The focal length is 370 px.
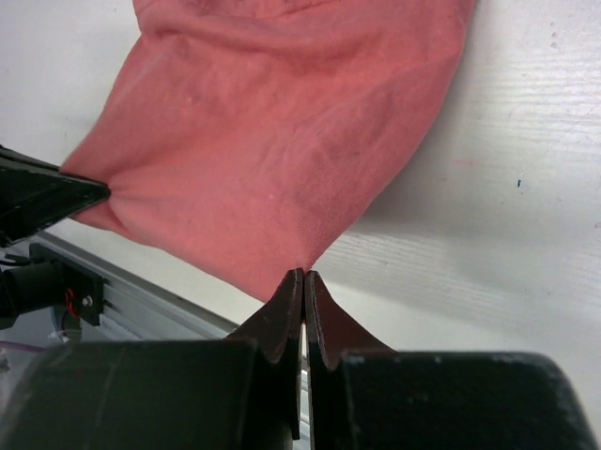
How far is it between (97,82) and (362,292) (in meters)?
0.388

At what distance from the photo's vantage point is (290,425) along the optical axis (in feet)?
0.234

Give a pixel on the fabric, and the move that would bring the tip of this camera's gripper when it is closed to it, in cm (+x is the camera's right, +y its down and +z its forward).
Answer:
[272, 141], offset (-2.2, -7.8, 9.7)

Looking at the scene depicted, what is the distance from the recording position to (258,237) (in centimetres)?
21.8

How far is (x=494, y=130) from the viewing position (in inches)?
8.12

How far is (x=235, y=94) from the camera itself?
0.271 m

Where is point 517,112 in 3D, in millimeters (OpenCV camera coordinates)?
(114, -64, 199)

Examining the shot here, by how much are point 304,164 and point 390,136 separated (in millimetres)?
51

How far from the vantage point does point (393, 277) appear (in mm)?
253

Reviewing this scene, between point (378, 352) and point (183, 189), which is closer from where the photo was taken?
point (378, 352)

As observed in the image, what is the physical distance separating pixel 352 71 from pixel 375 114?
4.3cm

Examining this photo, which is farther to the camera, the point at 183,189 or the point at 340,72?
the point at 183,189

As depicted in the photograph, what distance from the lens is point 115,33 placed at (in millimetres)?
388

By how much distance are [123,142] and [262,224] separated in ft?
0.504

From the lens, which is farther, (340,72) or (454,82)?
(340,72)

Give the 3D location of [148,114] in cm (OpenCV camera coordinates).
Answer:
(-12.3, -9.0, 28.4)

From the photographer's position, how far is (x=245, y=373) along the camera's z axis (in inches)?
1.31

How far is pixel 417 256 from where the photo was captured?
24.2 centimetres
